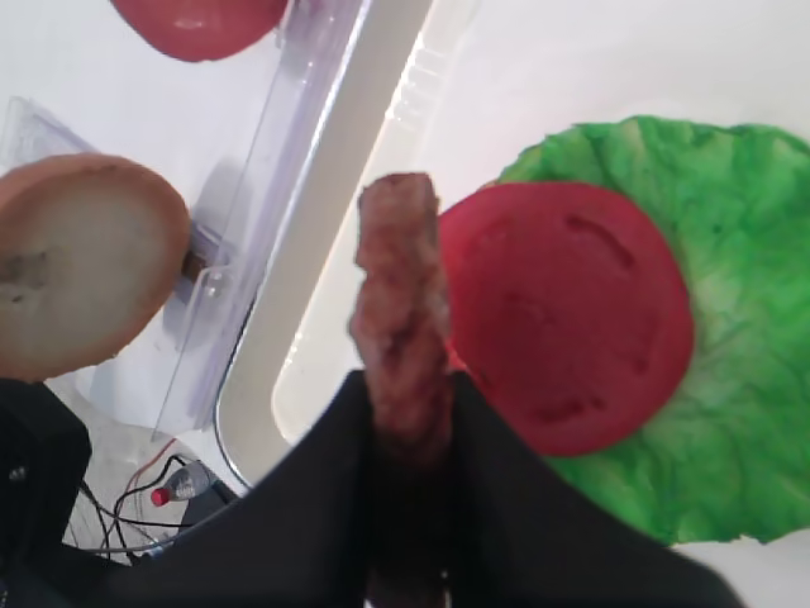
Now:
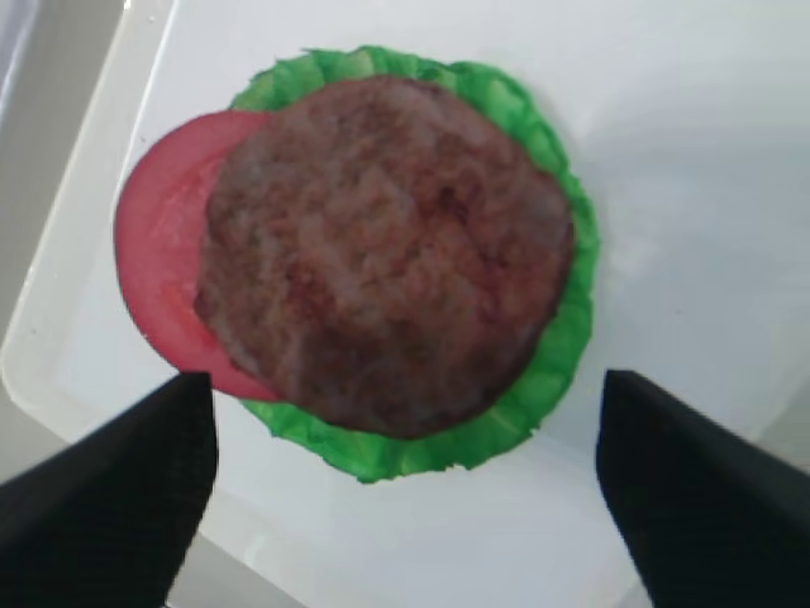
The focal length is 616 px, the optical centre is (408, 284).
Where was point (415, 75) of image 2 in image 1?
[690, 141]
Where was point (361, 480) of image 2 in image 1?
hidden
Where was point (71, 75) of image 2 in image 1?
[349, 155]
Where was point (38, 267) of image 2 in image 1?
[309, 317]
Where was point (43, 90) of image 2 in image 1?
[329, 169]
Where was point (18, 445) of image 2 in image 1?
hidden
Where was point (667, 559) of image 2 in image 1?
on the gripper
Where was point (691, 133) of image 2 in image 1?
out of view
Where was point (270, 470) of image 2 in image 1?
hidden
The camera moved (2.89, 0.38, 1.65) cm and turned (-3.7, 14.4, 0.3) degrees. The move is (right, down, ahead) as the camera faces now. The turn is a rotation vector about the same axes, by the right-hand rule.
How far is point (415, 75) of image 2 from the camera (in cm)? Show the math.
Same point in image 1: (690, 141)
Lens distortion: small
With the camera's turn undone = (690, 141) rotated by (3.7, -14.4, -0.3) degrees = (521, 110)
Parallax in x = 521 - 415 = 106 px
Pixels from centre = 521 - 408 = 113 px
Depth = (focal length · move right - pixels from centre · move ahead) / parallax = (616 · 2.89 - 113 · 1.65) / 106 = (1780.24 - 186.45) / 106 = 1593.79 / 106 = 15.0 cm
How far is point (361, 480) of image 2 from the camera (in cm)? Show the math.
Same point in image 1: hidden, so can't triangulate
Estimated depth ≈ 18.1 cm
